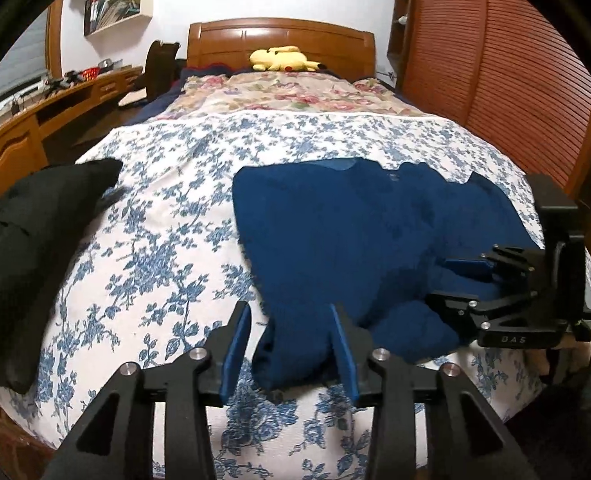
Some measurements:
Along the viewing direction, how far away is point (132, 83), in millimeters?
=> Point (132, 83) sits about 1172 mm away.
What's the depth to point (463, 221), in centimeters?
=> The depth is 28.4 cm.
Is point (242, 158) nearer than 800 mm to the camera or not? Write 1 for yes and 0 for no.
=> 1
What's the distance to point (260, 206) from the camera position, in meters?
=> It's roughly 0.256 m from the lens.
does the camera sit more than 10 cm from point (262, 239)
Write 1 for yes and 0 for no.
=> 1
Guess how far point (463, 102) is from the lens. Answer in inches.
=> Around 34.0 in.
